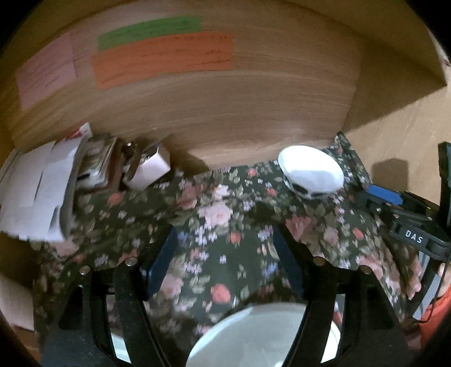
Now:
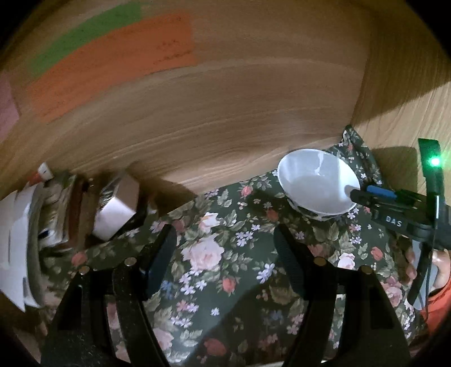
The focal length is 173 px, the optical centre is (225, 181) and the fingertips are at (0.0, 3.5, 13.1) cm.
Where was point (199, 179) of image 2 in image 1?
[216, 158]
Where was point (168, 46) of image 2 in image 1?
[214, 53]
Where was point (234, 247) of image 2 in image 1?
[241, 211]
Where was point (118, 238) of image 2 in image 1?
[153, 187]
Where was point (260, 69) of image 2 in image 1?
[275, 80]
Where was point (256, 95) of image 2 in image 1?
[269, 99]
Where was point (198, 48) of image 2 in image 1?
[234, 59]
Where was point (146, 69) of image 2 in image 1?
[195, 66]
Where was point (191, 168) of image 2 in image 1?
[211, 147]
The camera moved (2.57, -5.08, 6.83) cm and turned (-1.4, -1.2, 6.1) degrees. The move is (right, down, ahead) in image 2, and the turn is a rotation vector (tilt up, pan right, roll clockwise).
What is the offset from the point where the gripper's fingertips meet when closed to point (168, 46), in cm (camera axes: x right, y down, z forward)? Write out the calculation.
In image 1: (214, 53)
Lens distortion: too large to triangulate
Estimated depth: about 12.7 cm
Right of the camera: about -5.7 cm
Down from the camera: about -13.6 cm
From the fingertips = (right, down, depth) - fingertips = (-5.7, -13.6, 12.7) - (0.0, 3.5, 13.1) = (-5.7, -17.1, -0.4) cm
Between the fingers? no
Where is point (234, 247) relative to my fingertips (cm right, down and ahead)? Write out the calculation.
In image 1: (241, 211)
Lens distortion: too large to triangulate
Estimated depth: about 22.4 cm
Right of the camera: about 1.2 cm
Down from the camera: about 9.0 cm
From the fingertips = (right, down, depth) - fingertips = (1.2, 9.0, 22.4) - (0.0, 3.5, 13.1) = (1.2, 5.5, 9.3) cm
Between the fingers? no
